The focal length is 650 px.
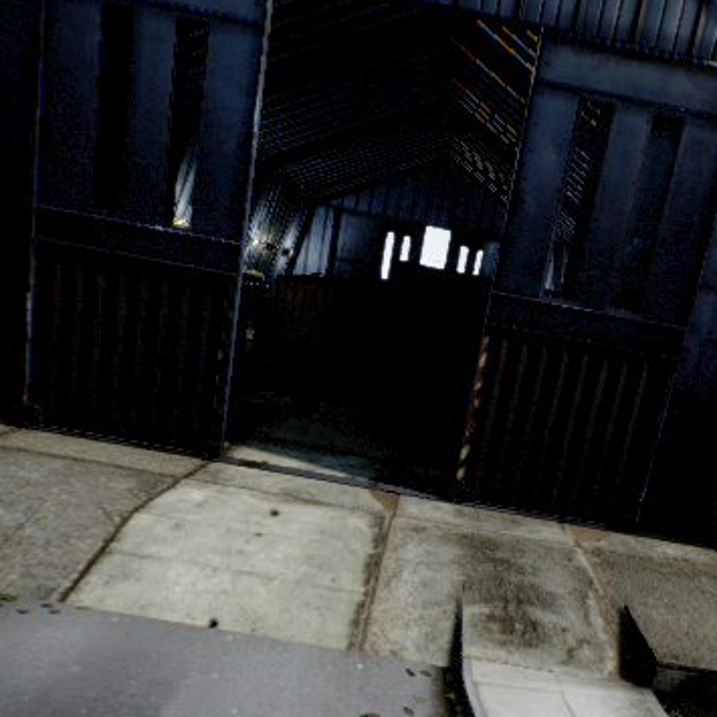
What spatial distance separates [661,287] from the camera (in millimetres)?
14188

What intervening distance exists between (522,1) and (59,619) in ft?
47.4

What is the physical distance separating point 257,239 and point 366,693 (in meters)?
45.2

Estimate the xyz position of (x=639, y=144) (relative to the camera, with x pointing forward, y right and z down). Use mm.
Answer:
(14017, 6141, -4597)

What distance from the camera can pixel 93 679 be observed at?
8.33 meters

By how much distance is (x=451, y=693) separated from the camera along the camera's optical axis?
868cm

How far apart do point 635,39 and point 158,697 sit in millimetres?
15097

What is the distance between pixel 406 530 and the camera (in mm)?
13009

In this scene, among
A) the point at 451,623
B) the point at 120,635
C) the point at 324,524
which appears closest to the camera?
the point at 120,635

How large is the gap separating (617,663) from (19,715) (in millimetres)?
8259

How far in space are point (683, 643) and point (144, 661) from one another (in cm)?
827

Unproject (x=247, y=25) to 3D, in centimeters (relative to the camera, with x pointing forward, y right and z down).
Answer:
(1500, -218, -683)

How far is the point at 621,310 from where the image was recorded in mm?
14351

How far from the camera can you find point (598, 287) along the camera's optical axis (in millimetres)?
14389

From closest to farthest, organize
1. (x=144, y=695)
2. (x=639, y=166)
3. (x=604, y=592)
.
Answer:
(x=144, y=695)
(x=604, y=592)
(x=639, y=166)

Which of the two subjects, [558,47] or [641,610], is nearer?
[641,610]

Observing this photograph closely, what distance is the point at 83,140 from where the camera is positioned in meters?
15.7

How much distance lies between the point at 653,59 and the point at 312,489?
11864 millimetres

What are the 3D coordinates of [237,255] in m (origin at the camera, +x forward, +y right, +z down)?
(15.49, -2.61, -2.20)

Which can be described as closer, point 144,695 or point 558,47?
point 144,695

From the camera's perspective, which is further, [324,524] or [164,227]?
[164,227]

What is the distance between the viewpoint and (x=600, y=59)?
13996 millimetres

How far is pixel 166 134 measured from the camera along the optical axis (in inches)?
608
